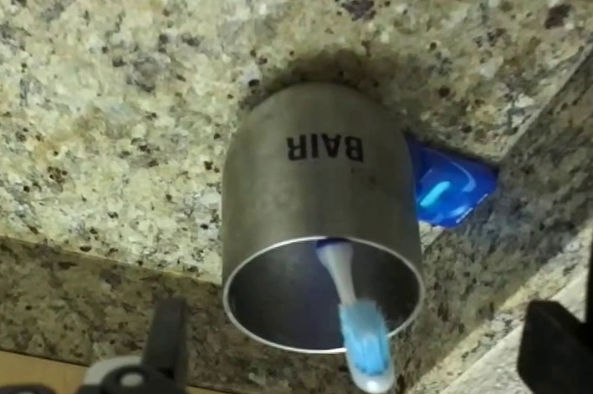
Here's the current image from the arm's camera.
Q: need width of the toothbrush holder seen at column 321, row 173
[centimeters] Tell me briefly.
A: Around 7.9 centimeters across.
Q: Looking at this picture, how long is the toothbrush holder seen at column 321, row 173? [centimeters] Answer in a sentence.
A: It comes to about 11.8 centimeters.
Q: Which of these two is further from the camera: the toothbrush holder seen at column 321, row 173, the blue packet seen at column 453, row 186? Answer in a sentence.
A: The blue packet is more distant.
